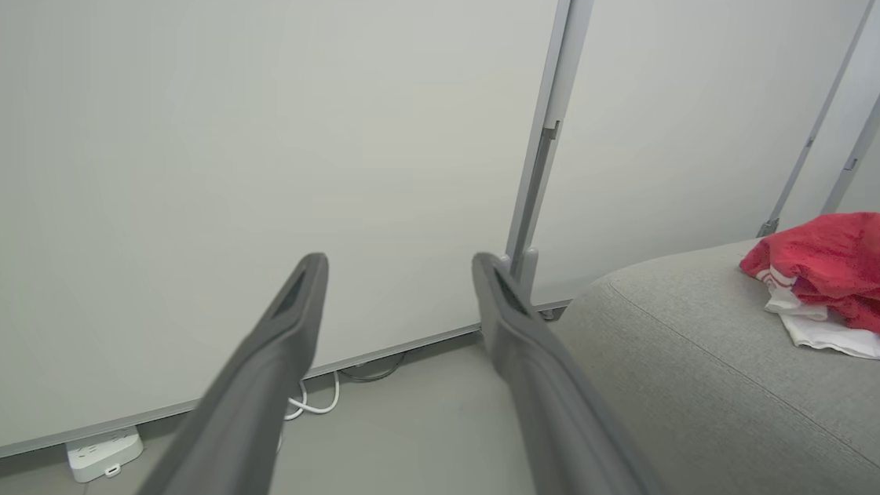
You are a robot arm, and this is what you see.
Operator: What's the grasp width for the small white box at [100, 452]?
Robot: 64 millimeters.
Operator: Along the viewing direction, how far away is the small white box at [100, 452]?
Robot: 554 millimeters.
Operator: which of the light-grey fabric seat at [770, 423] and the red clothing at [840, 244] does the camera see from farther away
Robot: The red clothing.
